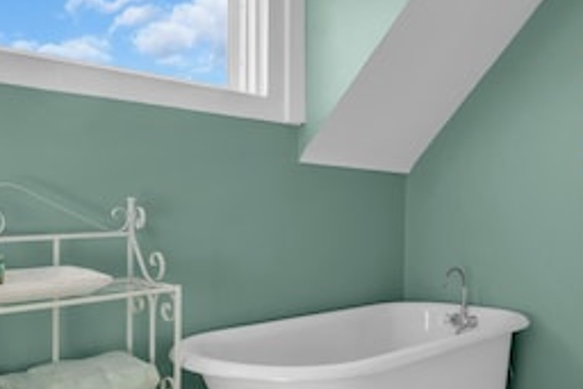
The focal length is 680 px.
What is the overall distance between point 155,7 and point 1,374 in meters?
1.37

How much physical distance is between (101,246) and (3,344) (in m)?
0.41

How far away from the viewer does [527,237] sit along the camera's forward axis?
112 inches

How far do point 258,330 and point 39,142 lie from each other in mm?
989

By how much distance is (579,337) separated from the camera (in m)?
2.64

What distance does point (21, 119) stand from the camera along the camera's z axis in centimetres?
217

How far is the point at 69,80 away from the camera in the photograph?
2.26 meters

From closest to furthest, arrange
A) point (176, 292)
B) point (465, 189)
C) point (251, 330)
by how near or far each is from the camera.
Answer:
point (176, 292) → point (251, 330) → point (465, 189)

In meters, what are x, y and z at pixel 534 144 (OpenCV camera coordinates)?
(1.05, -0.22, 2.83)

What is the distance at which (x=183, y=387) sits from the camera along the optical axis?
99.1 inches

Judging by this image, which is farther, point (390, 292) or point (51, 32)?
point (390, 292)

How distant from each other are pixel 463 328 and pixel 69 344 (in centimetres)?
153

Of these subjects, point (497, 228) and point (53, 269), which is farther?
point (497, 228)

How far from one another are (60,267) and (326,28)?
1.37m

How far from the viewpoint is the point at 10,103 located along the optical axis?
2154mm

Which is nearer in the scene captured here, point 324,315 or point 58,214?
point 58,214

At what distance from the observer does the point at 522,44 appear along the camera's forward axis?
113 inches

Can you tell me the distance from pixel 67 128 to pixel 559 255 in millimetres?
1927

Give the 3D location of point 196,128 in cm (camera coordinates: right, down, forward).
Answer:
(-33, -24, 257)

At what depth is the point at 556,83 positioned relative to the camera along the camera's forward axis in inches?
108

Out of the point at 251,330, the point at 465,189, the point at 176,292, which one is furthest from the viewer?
the point at 465,189

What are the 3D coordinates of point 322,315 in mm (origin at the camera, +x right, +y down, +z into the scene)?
(140, 507, 2831)

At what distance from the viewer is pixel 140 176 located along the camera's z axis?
242 cm
